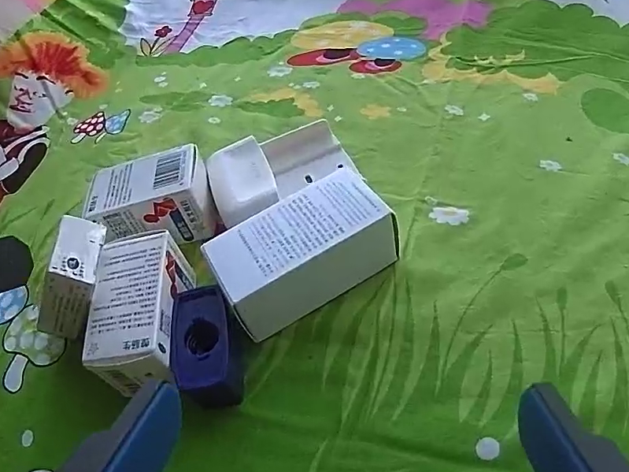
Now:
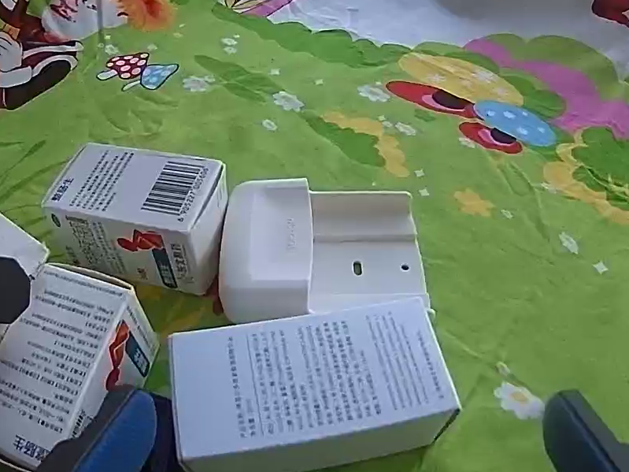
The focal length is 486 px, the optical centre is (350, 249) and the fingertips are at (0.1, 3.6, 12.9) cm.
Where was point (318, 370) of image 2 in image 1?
[297, 224]
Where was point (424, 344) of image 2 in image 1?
[358, 188]
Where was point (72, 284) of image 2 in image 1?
[127, 246]
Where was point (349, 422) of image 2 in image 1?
[327, 243]
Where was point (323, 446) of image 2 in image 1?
[318, 268]
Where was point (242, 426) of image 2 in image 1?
[264, 270]
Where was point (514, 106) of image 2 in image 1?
[387, 38]
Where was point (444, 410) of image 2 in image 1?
[383, 217]
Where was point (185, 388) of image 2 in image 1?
[221, 267]
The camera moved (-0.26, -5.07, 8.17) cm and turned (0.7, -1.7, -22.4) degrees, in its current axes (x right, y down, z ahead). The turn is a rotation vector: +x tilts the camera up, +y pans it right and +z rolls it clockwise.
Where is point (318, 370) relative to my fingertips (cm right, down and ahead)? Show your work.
In image 1: (297, 224)
Lens distortion: small
Corrected for the turn = (297, 224) rotated by (-0.7, 1.7, 22.4) degrees = (324, 214)
Shift in y = 214 - 370 = -156 px
Pixels from centre = 214 - 249 = -35 px
Depth = (focal length * move down - pixels from centre * move ahead) / shift = (486 * (-5.07) - (-35) * 8.17) / (-156) = (-2464.02 - (-285.95)) / (-156) = -2178.07 / (-156) = 14.0 cm
Right of the camera = (x - centre x) * depth / focal length = (318 - 350) * 14.0 / 486 = -0.9 cm
Down from the camera = (y - centre y) * depth / focal length = (370 - 249) * 14.0 / 486 = 3.5 cm
Offset = (right, down, depth) - fingertips = (-0.9, 3.5, 14.0) - (0.1, 3.6, 12.9) = (-1.0, -0.1, 1.1) cm
Would closing now pinch that exact spot? maybe
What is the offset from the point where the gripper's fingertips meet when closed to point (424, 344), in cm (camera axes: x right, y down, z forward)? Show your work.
In image 1: (358, 188)
Lens distortion: small
Corrected for the turn = (358, 188) rotated by (-0.7, 1.7, 22.4) degrees = (394, 204)
Shift in y = 204 - 344 = -140 px
Pixels from centre = 204 - 249 = -45 px
Depth = (focal length * move down - pixels from centre * move ahead) / shift = (486 * (-5.07) - (-45) * 8.17) / (-140) = (-2464.02 - (-367.65)) / (-140) = -2096.37 / (-140) = 15.0 cm
Right of the camera = (x - centre x) * depth / focal length = (424 - 350) * 15.0 / 486 = 2.3 cm
Down from the camera = (y - centre y) * depth / focal length = (344 - 249) * 15.0 / 486 = 2.9 cm
Offset = (right, down, depth) - fingertips = (2.3, 2.9, 15.0) - (0.1, 3.6, 12.9) = (2.2, -0.7, 2.1) cm
Would closing now pinch that exact spot? no
